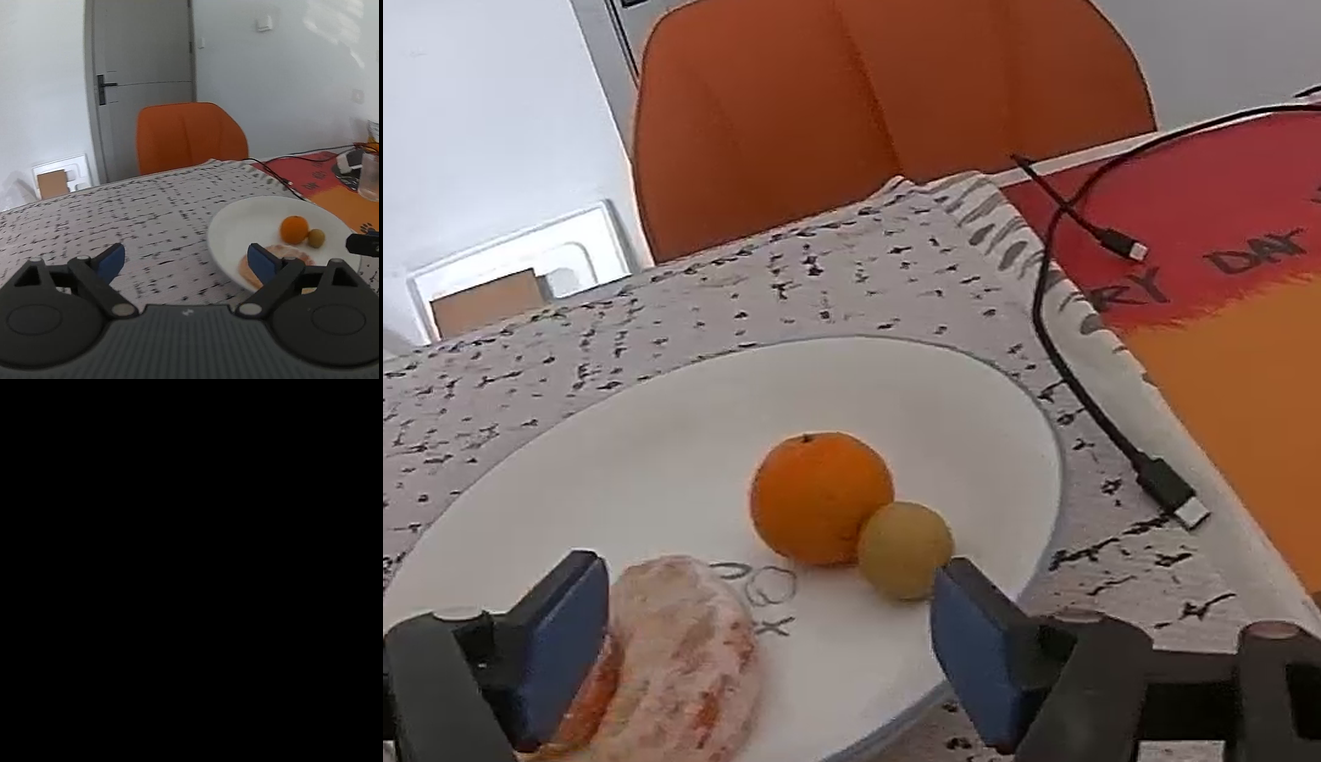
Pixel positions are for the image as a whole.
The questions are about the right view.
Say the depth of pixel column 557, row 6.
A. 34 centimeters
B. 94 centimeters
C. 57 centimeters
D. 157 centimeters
D

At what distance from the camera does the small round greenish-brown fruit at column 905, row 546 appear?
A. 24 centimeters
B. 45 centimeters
A

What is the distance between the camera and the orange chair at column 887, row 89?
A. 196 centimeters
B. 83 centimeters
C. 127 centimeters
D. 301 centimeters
B

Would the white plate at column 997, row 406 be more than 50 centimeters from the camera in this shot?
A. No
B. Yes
A

